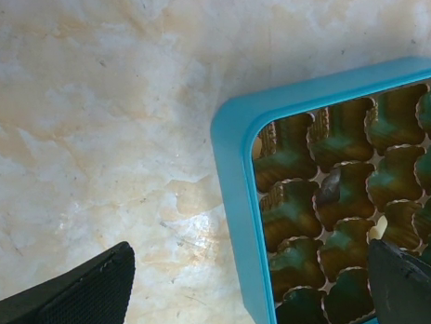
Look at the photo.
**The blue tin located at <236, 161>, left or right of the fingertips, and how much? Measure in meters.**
Left by 0.009 m

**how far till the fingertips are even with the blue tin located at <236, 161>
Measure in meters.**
0.084 m

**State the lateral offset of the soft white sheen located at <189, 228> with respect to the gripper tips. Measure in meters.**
Left by 0.043 m

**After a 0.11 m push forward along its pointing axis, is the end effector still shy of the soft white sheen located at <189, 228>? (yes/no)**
No

